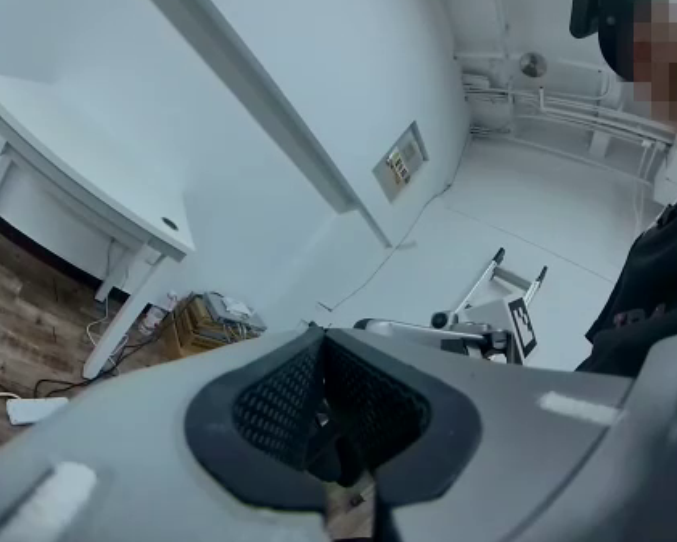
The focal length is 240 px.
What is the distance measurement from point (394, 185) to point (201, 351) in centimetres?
169.8

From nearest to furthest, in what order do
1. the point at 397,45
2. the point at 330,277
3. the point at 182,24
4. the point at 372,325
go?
the point at 372,325 < the point at 182,24 < the point at 397,45 < the point at 330,277

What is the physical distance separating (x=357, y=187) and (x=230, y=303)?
1.079 m

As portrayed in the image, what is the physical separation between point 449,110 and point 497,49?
647 mm

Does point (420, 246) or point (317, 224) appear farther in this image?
point (420, 246)

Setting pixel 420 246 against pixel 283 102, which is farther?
pixel 420 246

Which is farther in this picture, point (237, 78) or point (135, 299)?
point (237, 78)

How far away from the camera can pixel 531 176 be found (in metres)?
1.825

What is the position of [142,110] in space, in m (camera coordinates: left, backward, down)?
(0.837, -0.686, -0.637)

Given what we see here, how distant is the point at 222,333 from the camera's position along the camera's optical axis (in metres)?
1.287

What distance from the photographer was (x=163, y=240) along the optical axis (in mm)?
590

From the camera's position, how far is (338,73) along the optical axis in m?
0.988

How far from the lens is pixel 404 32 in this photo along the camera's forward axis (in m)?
1.051

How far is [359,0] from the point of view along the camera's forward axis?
788 millimetres

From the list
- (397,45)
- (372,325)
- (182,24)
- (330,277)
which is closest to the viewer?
(372,325)

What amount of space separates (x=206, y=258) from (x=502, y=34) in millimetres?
2505

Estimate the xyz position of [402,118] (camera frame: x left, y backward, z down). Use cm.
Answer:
(-46.8, -143.5, -102.7)

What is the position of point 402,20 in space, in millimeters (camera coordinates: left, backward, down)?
(-454, -990, -1518)

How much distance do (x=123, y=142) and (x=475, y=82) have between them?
2564 mm

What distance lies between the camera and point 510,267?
5.633ft

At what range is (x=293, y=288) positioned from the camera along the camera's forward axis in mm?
1806

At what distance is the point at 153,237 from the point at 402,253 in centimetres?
190.7

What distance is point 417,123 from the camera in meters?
1.543
